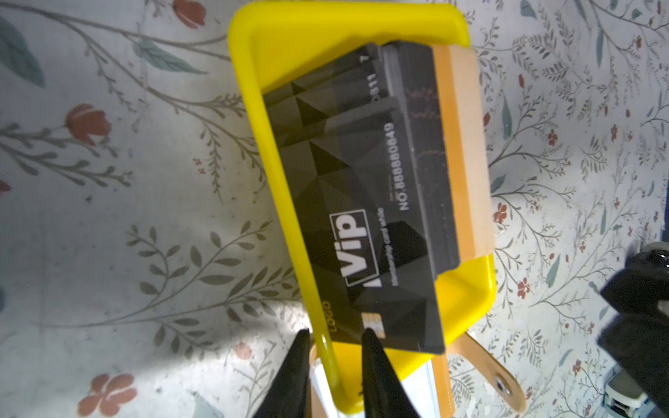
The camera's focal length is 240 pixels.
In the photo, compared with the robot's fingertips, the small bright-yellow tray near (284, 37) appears higher.
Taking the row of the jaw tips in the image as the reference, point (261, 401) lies below it.
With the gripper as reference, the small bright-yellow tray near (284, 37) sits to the left.
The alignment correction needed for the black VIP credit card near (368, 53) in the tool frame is 12mm to the right and 96mm up.
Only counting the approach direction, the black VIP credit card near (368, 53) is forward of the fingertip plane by 29mm.
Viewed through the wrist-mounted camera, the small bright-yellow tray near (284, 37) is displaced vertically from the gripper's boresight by 99mm up.
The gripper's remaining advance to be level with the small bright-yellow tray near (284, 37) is 24mm.
